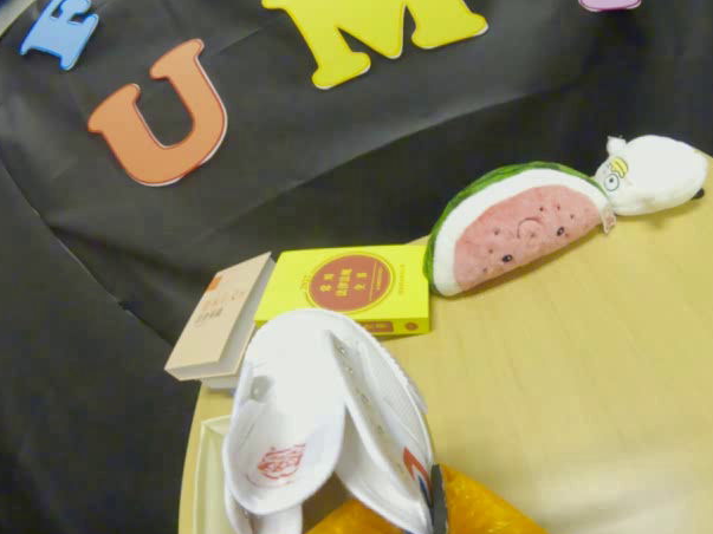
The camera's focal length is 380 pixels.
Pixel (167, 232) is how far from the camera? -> Approximately 32.4 inches
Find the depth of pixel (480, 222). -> Approximately 19.1 inches
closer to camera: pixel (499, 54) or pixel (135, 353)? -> Pixel (499, 54)
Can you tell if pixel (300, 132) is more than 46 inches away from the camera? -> No
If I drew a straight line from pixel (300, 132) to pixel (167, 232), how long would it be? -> Approximately 16.1 inches
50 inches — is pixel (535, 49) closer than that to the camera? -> Yes
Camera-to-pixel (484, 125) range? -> Approximately 26.4 inches
